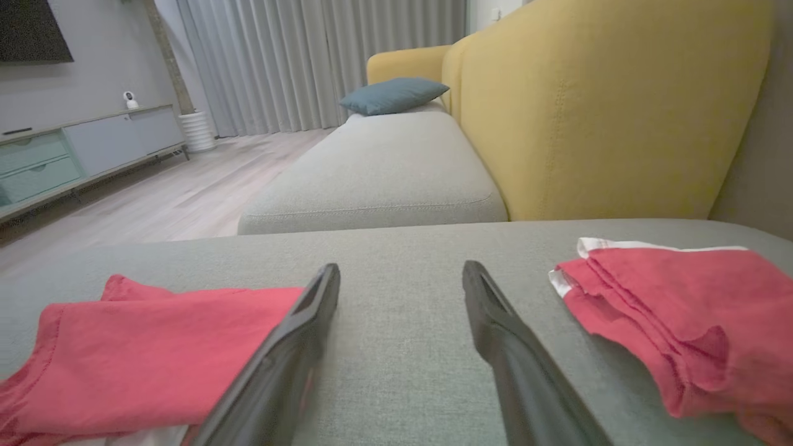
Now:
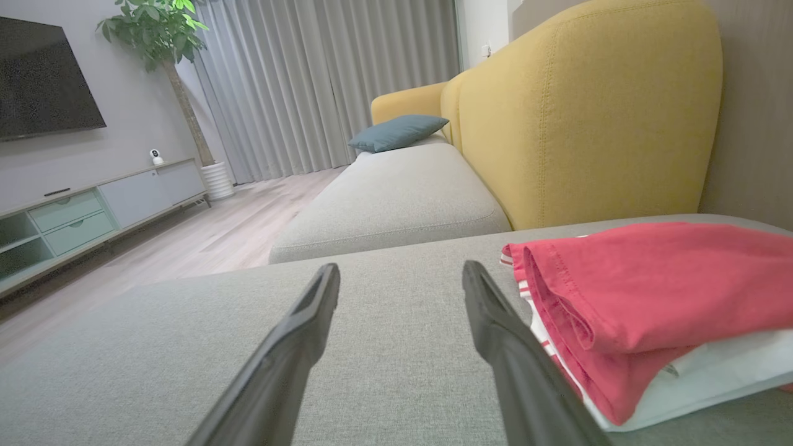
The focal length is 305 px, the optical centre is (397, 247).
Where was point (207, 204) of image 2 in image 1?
[185, 156]
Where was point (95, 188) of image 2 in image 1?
[60, 130]
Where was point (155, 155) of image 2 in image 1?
[129, 98]
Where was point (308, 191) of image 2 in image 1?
[294, 151]
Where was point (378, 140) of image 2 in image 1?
[371, 102]
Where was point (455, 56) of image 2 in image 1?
[461, 15]
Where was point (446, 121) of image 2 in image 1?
[446, 88]
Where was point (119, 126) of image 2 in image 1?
[88, 62]
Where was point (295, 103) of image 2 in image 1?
[285, 53]
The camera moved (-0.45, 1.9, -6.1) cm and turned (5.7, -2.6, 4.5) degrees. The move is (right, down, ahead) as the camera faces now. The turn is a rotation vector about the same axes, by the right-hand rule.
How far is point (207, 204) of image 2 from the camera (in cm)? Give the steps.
Match in image 1: (185, 156)
Lens distortion: small
Without the rotation = (185, 156) rotated by (-5.7, 2.6, -4.5) degrees = (204, 206)
Parallax in x = 204 - 207 = -3 px, too small to triangulate
Depth by eye ≈ 315.9 cm
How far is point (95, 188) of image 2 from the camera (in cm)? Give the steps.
Match in image 1: (60, 130)
Lens distortion: too large to triangulate
Depth by eye ≈ 192.4 cm
